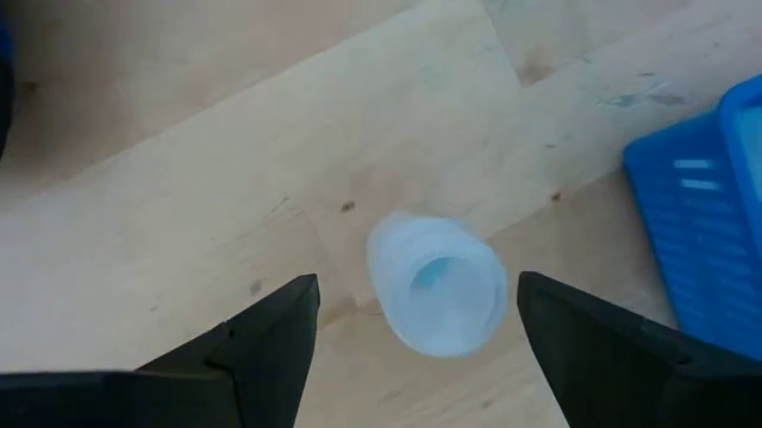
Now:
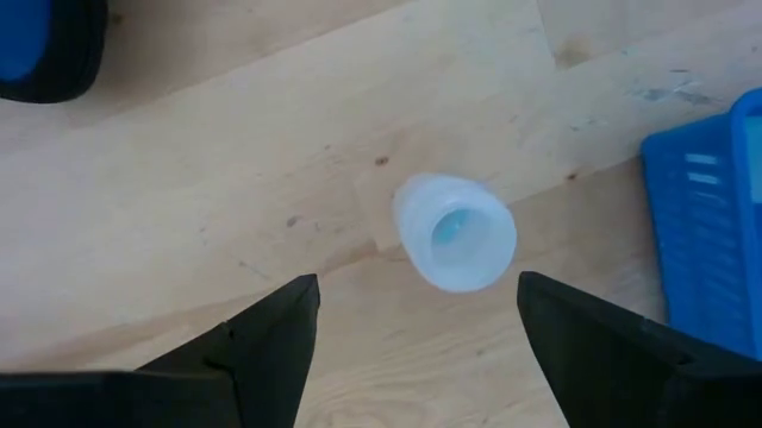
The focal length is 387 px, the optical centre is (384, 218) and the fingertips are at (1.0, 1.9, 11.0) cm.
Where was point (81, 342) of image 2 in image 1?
out of view
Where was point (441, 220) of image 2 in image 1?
[417, 271]
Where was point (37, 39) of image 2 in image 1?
out of view
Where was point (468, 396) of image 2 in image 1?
out of view
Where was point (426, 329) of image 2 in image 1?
[423, 387]
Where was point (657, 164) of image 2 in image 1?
[644, 173]
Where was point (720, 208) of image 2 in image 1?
[724, 214]
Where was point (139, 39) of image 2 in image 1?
[58, 107]
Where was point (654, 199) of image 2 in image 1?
[646, 209]
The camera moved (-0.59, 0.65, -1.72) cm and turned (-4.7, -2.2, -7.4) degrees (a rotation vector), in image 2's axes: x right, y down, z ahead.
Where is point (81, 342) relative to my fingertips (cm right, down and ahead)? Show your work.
Same point in image 1: out of view, so can't triangulate
Depth ~ 17.6 cm
Right of the camera ~ -14.0 cm
Down from the camera ~ 5.8 cm
From the fingertips = (right, down, depth) - fingertips = (-14.0, 5.8, 17.6) - (1.0, 1.9, 11.0) = (-15.0, 3.9, 6.6) cm
Between the fingers? no
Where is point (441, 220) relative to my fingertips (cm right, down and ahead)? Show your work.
Same point in image 1: (417, 271)
Lens distortion: small
Without the rotation = (417, 271) rotated by (4.7, 2.2, 7.4) degrees = (427, 244)
Disparity in y = 244 - 220 = 24 px
Pixels from centre = 244 - 218 = 26 px
Depth = (focal length * move down - pixels from centre * move ahead) / disparity = (387 * 0.65 - 26 * (-1.72)) / 24 = (251.55 - (-44.72)) / 24 = 296.27 / 24 = 12.3 cm
Right of the camera = (x - centre x) * depth / focal length = (441 - 384) * 12.3 / 387 = 1.8 cm
Down from the camera = (y - centre y) * depth / focal length = (220 - 218) * 12.3 / 387 = 0.1 cm
From the fingertips = (right, down, depth) - fingertips = (1.8, 0.1, 12.3) - (1.0, 1.9, 11.0) = (0.8, -1.8, 1.3) cm
Between the fingers? no
